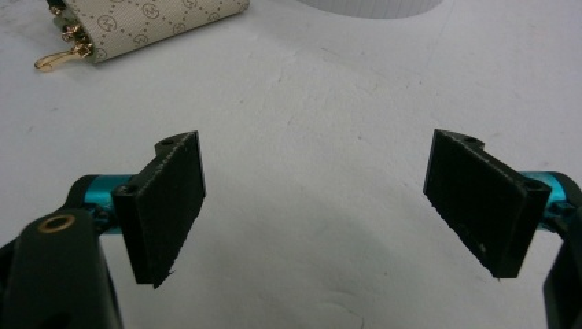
How far does pixel x=442, y=61 lie from the point of view of this shot? No need to be exact.

0.20 m

How far does pixel x=268, y=246 lie from the point of view of this shot? No need to be exact.

0.12 m

How far does pixel x=356, y=126 lie from the point of view of this shot? No need to be exact.

0.16 m

